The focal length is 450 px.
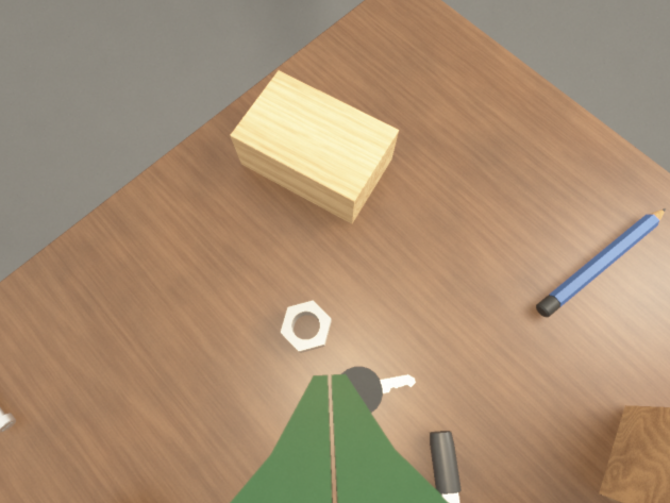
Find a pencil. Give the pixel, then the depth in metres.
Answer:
[599, 264], 0.271 metres

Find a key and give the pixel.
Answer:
(373, 385)

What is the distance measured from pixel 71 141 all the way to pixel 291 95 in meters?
1.346

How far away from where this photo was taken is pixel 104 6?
151.0 centimetres

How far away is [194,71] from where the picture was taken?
143.1 centimetres

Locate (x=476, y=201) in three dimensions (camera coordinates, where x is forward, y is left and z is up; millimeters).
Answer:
(293, -92, 32)

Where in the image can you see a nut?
(299,313)

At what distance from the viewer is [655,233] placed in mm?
287

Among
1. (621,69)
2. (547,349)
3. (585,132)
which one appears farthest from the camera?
(621,69)

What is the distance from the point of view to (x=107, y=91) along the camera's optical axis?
1408mm

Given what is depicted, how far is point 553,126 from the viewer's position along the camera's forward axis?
310 millimetres

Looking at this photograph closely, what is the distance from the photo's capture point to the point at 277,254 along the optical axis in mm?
282

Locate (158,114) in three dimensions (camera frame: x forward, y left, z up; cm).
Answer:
(138.4, 54.2, 42.2)

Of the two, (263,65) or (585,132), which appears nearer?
(585,132)

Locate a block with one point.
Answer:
[315,146]

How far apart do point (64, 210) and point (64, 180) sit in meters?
0.096

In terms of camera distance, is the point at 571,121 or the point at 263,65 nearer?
the point at 571,121

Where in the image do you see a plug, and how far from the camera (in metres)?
(445, 466), 0.234 metres

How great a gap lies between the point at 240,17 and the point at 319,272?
4.868 feet

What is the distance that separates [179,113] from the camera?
54.55 inches

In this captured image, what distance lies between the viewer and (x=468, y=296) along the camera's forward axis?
27.4 cm

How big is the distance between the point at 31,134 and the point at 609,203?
61.74 inches
